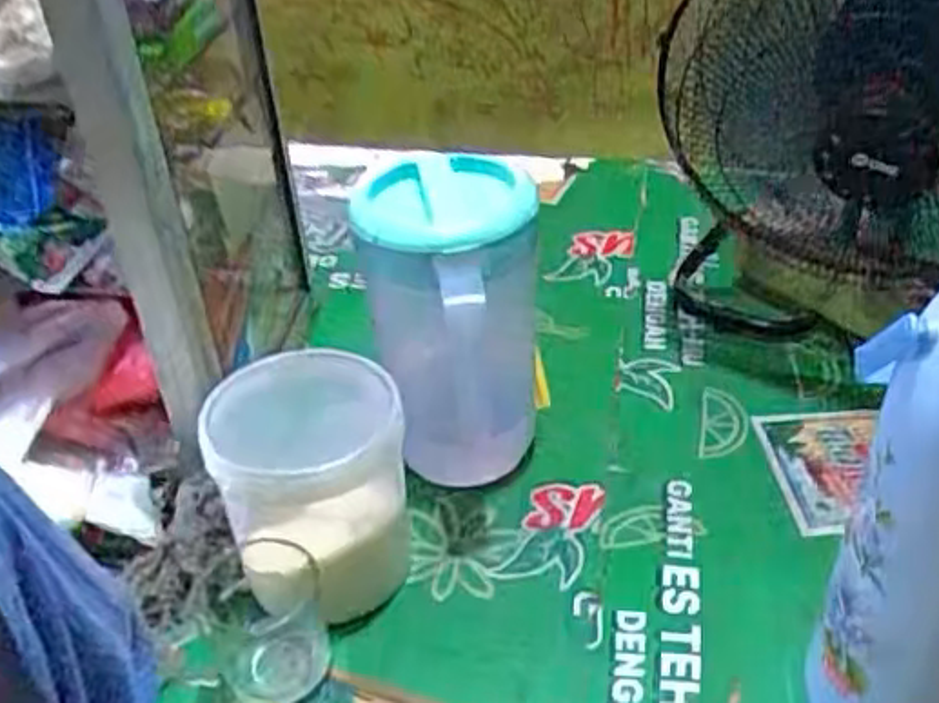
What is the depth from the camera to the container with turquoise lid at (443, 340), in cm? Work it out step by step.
Opposite edges: (443, 154), (443, 486)
Actual size across the line of sight ≈ 24.0 cm
Size in the image = 486 − 154 = 332 px
Focal length ≈ 1030 px
Distance = focal length × actual size / size in the image = 1030 × 24.0 / 332 = 74.5 cm
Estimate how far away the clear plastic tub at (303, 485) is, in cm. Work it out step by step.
Opposite edges: (328, 348), (328, 624)
Actual size across the line of sight ≈ 18.4 cm
Size in the image = 624 − 348 = 276 px
Distance = focal length × actual size / size in the image = 1030 × 18.4 / 276 = 68.7 cm
